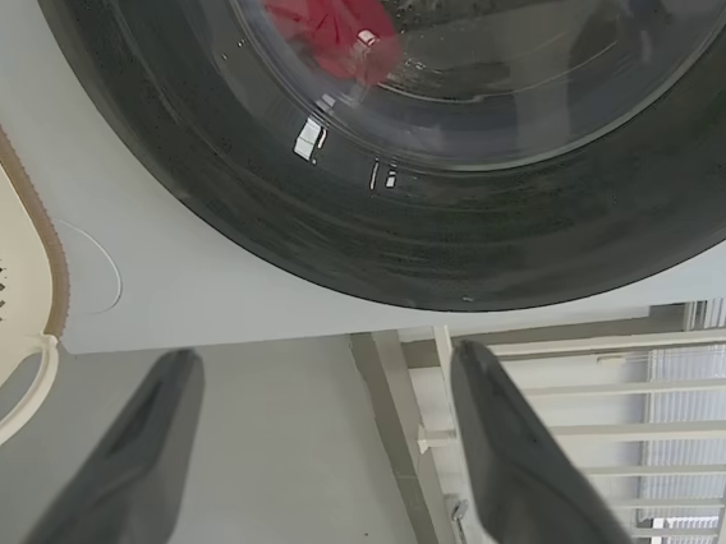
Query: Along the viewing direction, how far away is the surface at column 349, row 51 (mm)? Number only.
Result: 447
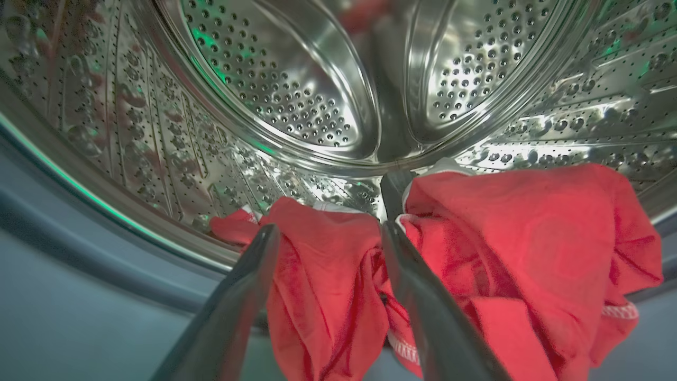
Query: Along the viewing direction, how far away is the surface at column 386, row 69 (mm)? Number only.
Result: 309
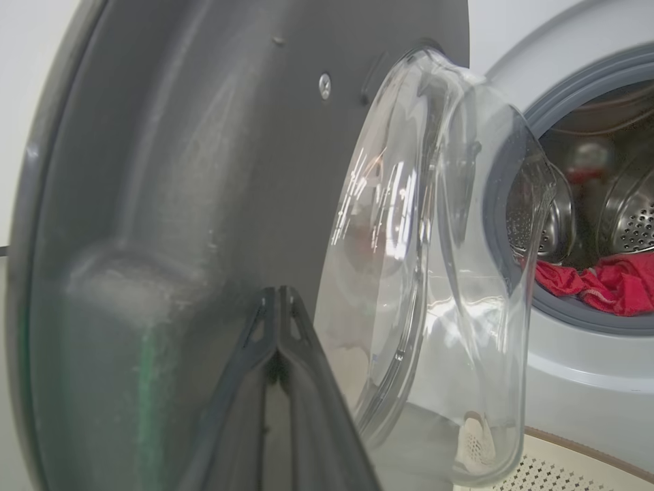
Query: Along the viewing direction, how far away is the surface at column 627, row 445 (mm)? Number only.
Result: 478
